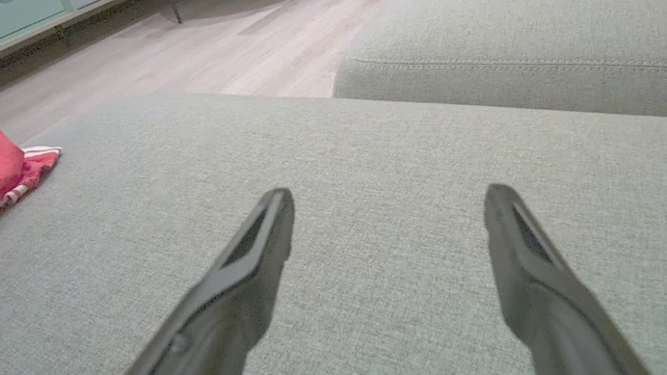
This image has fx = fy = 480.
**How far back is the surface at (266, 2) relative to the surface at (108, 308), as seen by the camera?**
199.8 cm.

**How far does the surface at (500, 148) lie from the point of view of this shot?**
30.9 cm.

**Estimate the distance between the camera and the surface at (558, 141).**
30.6 cm.

